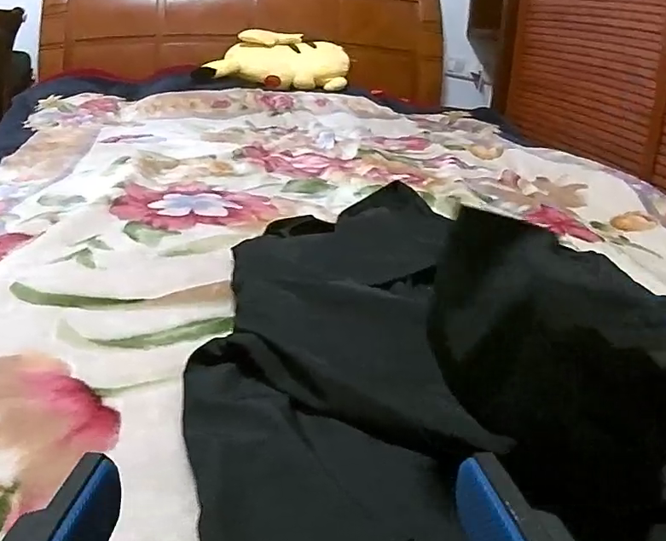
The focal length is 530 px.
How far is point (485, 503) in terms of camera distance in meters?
0.094

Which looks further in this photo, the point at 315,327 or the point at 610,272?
the point at 610,272

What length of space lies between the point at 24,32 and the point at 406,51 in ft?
4.468

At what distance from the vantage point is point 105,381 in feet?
0.981

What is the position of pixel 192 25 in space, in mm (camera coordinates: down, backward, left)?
(-829, -1581, 446)

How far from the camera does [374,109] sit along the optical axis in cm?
150.7

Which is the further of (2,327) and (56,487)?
(2,327)

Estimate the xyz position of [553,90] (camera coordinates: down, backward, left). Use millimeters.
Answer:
(-550, -1426, -662)

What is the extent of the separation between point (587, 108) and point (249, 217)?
1125 mm

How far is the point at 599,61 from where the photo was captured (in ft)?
3.996

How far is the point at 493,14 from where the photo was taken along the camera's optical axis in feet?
5.853

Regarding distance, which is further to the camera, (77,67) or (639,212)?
(77,67)

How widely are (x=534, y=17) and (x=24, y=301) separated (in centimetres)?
165.0

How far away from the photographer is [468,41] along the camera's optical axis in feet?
6.440

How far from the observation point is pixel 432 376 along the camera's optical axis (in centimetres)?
32.1

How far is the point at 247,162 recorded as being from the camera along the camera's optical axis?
880 mm

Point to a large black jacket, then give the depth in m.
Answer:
[344, 352], 0.325 m

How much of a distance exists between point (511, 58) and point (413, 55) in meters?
0.385

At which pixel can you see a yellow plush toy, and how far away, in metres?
(284, 63), 1.534 metres

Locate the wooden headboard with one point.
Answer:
(240, 10)
